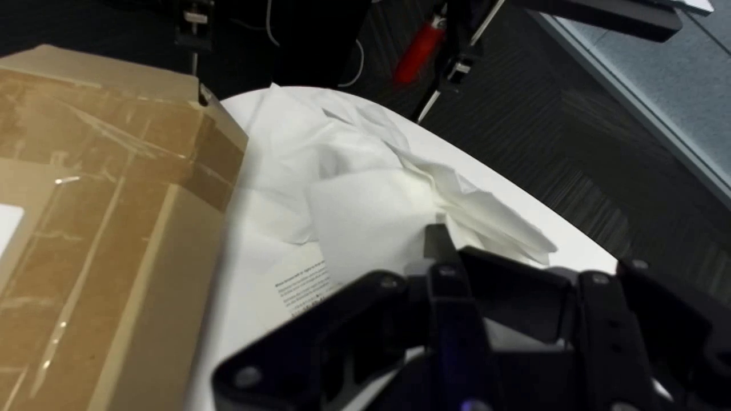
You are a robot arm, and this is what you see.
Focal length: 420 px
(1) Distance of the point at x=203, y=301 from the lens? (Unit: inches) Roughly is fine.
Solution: 9 in or so.
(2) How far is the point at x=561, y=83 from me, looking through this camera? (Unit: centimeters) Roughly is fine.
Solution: Approximately 194 cm.
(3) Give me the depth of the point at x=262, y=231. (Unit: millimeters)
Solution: About 300 mm from the camera.
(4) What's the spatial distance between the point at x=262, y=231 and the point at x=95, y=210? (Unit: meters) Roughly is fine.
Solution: About 0.11 m apart.
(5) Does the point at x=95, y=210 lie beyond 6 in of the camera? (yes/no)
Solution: yes
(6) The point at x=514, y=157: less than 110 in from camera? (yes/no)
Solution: yes
